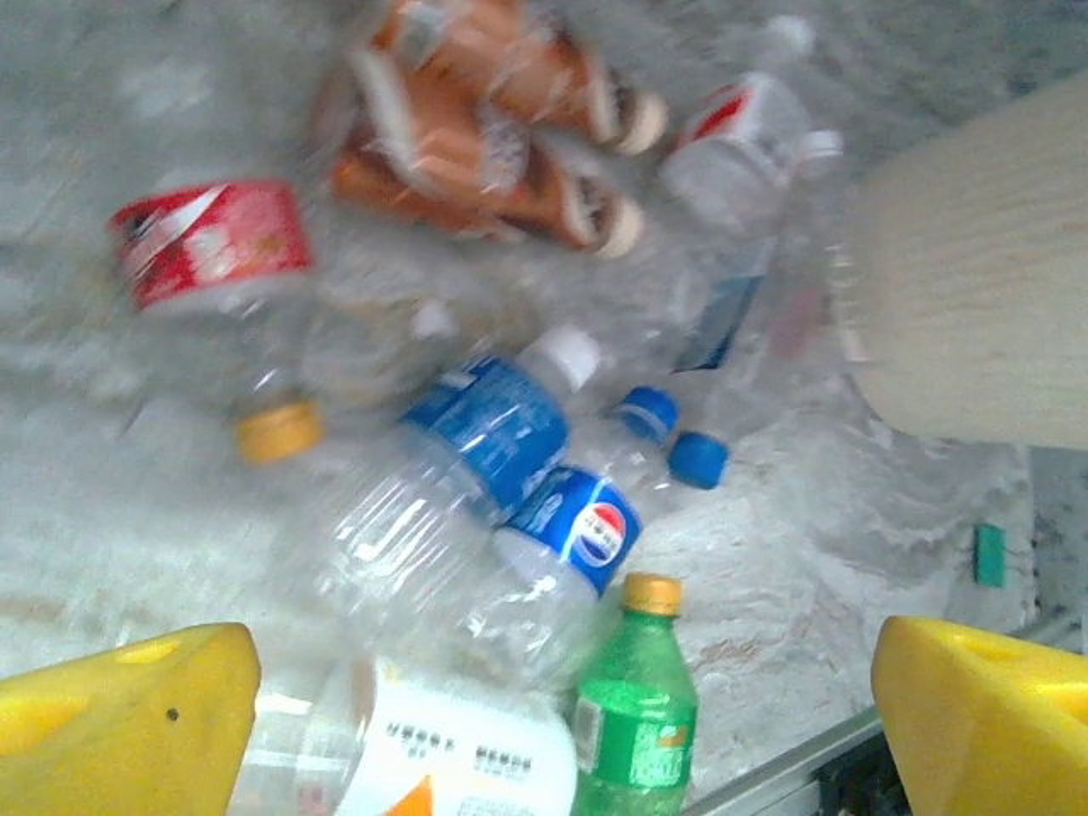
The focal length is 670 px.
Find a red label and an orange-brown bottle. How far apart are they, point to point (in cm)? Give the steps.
Red label: at (191, 238), depth ≈ 21.2 cm
Orange-brown bottle: at (454, 148), depth ≈ 25.9 cm
Difference across the image ≈ 9.1 cm
Depth difference = 25.9 - 21.2 = 4.7 cm
Straight-line distance = sqrt(difference across the image^2 + depth difference^2) = sqrt(9.1^2 + 4.7^2) = 10.2 cm
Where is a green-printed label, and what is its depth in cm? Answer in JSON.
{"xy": [636, 752], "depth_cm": 30.6}
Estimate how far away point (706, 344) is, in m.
0.365
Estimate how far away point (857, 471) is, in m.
0.487
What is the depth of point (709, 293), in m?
0.389
